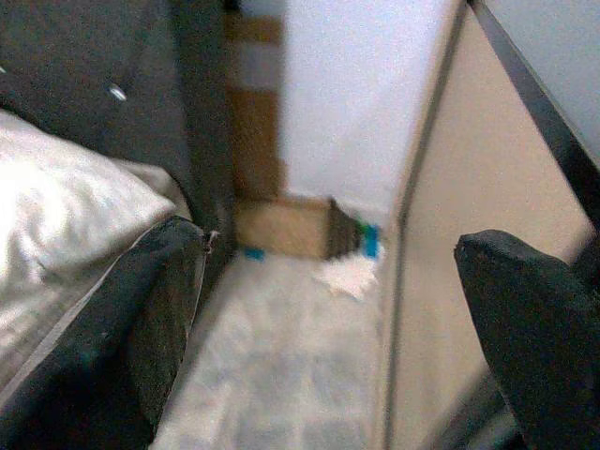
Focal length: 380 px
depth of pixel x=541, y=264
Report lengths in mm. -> 74
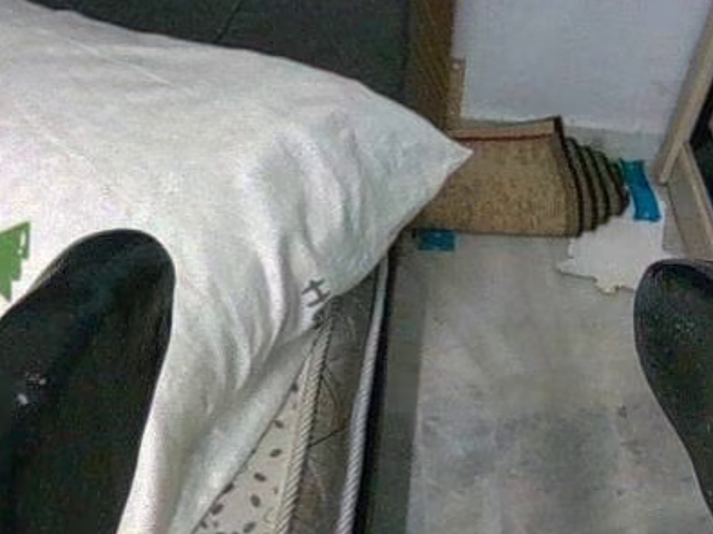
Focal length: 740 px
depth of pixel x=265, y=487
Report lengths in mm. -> 491
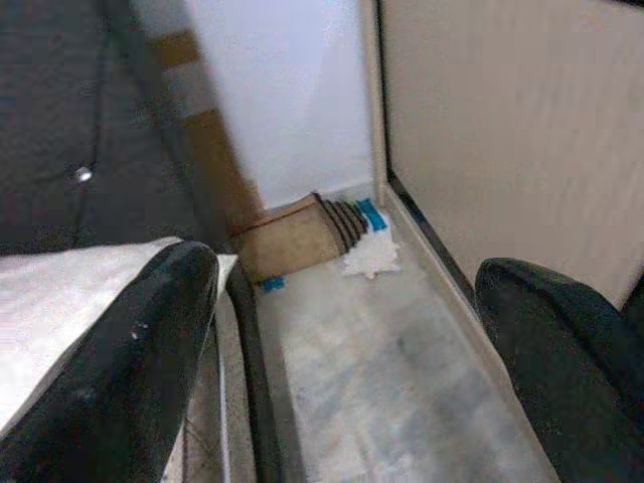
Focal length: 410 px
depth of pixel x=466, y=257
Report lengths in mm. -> 862
